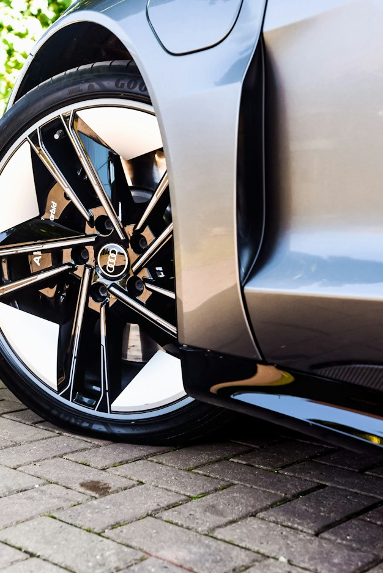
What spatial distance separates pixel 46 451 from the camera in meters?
2.30

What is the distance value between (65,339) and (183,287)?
0.67 m

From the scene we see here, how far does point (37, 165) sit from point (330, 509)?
4.12ft

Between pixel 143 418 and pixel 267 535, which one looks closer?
pixel 267 535

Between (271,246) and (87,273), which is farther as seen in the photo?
(87,273)

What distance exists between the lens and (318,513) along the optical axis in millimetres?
1909

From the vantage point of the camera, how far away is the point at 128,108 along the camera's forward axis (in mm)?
2200

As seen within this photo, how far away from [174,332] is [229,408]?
39 cm

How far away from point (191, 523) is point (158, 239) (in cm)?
70

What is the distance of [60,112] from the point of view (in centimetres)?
233

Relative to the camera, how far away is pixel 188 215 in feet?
5.99

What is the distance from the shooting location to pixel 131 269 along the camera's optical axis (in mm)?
2246

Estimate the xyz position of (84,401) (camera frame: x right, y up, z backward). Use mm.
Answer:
(-299, -319, -2403)

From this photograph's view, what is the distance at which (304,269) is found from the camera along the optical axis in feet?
5.36

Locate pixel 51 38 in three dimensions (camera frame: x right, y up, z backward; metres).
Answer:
(-0.41, 0.72, -2.44)

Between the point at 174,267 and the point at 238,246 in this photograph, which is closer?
the point at 238,246

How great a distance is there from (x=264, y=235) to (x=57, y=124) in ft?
2.95

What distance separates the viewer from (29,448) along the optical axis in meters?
2.33

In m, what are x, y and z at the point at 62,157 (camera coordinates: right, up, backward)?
(-0.36, 0.36, -2.39)

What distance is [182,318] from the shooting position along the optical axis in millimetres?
1886

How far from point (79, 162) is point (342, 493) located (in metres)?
1.12
